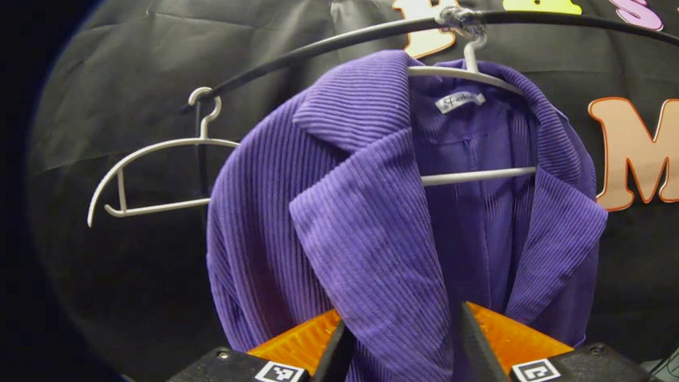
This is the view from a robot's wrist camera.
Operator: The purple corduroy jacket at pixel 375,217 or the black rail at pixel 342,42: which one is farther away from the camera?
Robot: The black rail
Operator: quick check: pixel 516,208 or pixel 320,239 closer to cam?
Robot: Pixel 320,239
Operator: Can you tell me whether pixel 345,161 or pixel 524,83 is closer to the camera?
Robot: Pixel 345,161
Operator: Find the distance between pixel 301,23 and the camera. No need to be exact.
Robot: 27 in
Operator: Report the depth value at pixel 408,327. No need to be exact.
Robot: 4 in
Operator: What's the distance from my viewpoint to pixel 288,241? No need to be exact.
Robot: 5 in
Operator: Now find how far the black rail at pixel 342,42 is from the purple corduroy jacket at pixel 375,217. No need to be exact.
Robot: 8 in
